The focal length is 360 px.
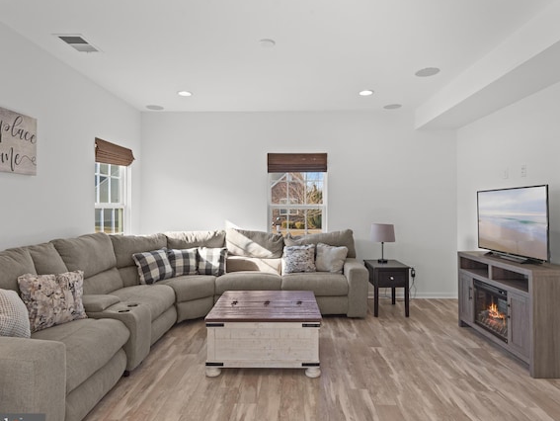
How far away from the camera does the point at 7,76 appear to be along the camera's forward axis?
8.90 ft

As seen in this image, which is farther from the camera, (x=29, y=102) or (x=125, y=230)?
(x=125, y=230)

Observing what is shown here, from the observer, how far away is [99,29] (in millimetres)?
2685

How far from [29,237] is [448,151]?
16.4 feet

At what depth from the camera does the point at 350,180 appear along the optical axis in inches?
200

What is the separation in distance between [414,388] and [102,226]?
380 centimetres

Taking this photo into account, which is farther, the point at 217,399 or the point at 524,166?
the point at 524,166

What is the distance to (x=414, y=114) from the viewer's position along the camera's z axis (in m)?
5.00

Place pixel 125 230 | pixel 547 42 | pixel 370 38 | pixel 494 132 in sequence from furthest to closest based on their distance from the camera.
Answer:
1. pixel 125 230
2. pixel 494 132
3. pixel 370 38
4. pixel 547 42

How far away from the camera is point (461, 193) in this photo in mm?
4870

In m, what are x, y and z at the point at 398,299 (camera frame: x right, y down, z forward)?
(1.63, 1.23, 4.93)

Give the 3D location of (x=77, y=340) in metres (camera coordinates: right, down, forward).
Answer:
(-1.24, 0.79, 2.22)

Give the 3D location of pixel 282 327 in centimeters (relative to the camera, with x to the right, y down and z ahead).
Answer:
(2, 91, 280)

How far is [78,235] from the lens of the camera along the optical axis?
3.73m

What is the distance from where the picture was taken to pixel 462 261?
3847 millimetres

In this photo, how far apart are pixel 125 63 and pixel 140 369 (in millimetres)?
2711

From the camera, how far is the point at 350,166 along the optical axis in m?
5.08

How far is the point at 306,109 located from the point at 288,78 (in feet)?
4.24

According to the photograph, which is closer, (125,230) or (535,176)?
(535,176)

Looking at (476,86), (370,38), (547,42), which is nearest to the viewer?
(547,42)

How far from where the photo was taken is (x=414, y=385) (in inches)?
103

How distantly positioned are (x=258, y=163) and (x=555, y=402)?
3988 millimetres

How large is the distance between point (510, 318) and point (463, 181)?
2300mm
